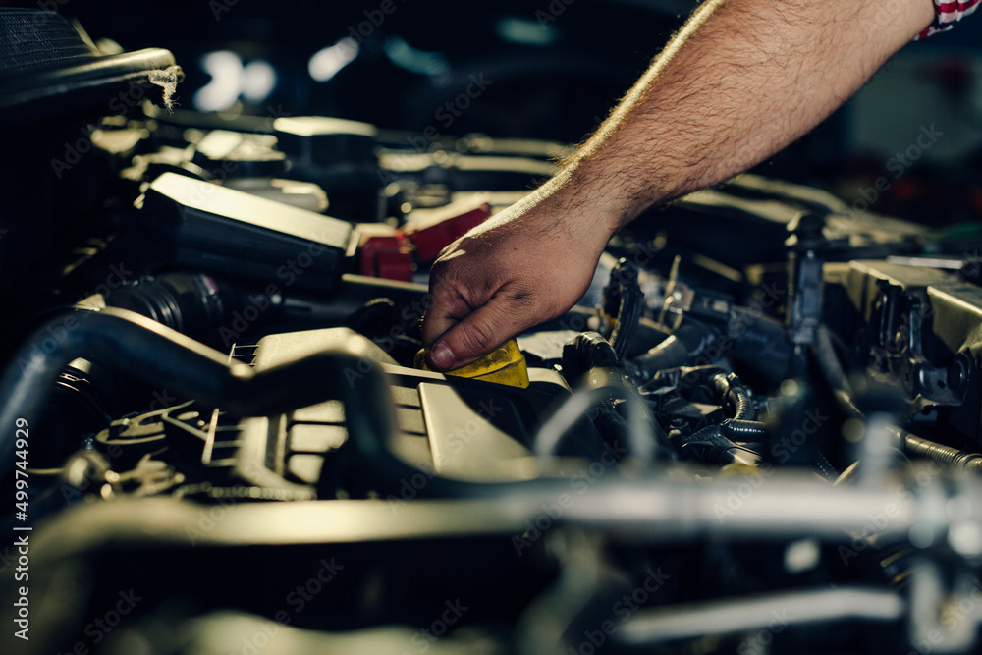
What's the camera depth reading for the yellow dipstick handle? -> Around 22.2 inches
Would you say point x=537, y=215 sits under 12 inches away from the camera? Answer yes or no. -> No
depth from camera for point x=392, y=522 -> Around 15.1 inches
